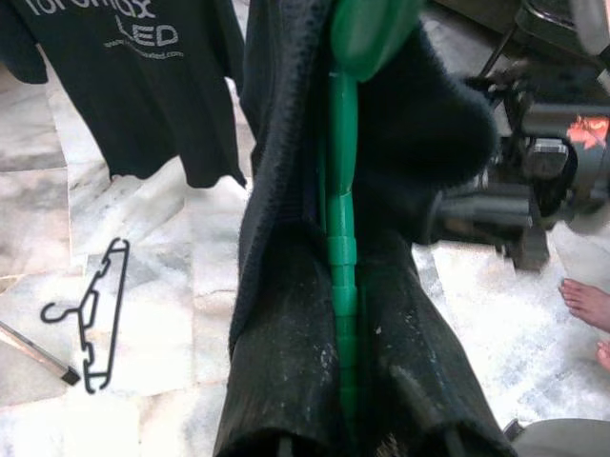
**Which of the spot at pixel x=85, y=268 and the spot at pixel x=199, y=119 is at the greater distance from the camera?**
The spot at pixel x=85, y=268.

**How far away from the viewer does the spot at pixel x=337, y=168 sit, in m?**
0.072m.

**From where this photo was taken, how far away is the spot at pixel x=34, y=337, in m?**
0.863m.

